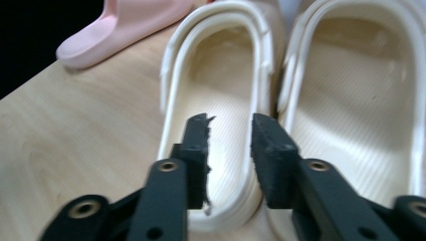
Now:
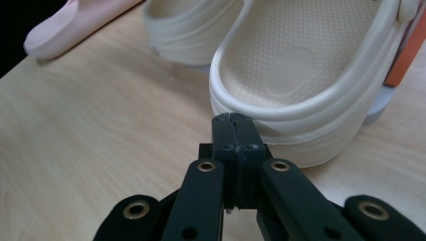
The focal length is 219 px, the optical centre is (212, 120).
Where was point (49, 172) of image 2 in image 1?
[102, 176]
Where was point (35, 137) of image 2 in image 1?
[79, 143]
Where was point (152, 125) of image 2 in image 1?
hidden
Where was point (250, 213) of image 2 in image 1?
hidden
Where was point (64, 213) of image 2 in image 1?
hidden
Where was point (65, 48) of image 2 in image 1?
[98, 60]
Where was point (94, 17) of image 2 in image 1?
[129, 35]
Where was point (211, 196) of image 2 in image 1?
on the gripper
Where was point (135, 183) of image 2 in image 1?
hidden
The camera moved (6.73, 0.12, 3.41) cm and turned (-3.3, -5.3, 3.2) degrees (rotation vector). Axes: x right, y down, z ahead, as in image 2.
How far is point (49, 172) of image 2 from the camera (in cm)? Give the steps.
Match in image 1: (102, 176)
Lens distortion: small
Without the rotation = (102, 176) rotated by (3.3, 5.3, -3.2) degrees = (130, 166)
Shift in x = 130 - 49 = 81 px
Pixels from centre = 130 - 212 = -82 px
Depth = (focal length × move right - pixels from centre × move ahead) / shift = (219 × 6.73 - (-82) × 3.41) / 81 = (1473.87 - (-279.62)) / 81 = 1753.49 / 81 = 21.6 cm
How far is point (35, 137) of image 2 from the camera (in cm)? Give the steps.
Match in image 1: (79, 143)
Lens distortion: small
Without the rotation = (79, 143) rotated by (3.3, 5.3, -3.2) degrees = (107, 136)
Shift in x = 107 - 35 = 72 px
Pixels from centre = 107 - 212 = -105 px
Depth = (focal length × move right - pixels from centre × move ahead) / shift = (219 × 6.73 - (-105) × 3.41) / 72 = (1473.87 - (-358.05)) / 72 = 1831.92 / 72 = 25.4 cm
